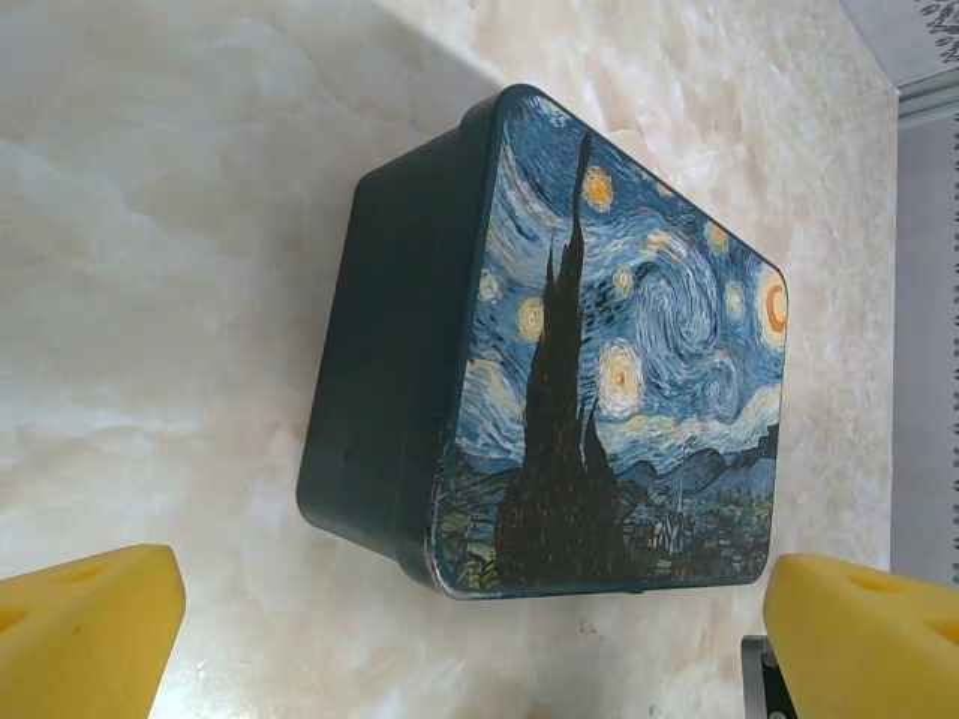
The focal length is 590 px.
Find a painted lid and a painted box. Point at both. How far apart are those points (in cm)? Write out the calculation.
Painted lid: pixel (607, 465), depth ≈ 16.8 cm
Painted box: pixel (544, 418), depth ≈ 15.1 cm
Gap across the image ≈ 2.5 cm
Depth gap = 16.8 - 15.1 = 1.7 cm
Distance = √(gap across the image² + depth gap²) = √(2.5² + 1.7²) = 3.0 cm
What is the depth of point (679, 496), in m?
0.192
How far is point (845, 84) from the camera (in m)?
0.534
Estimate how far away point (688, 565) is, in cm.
19.5
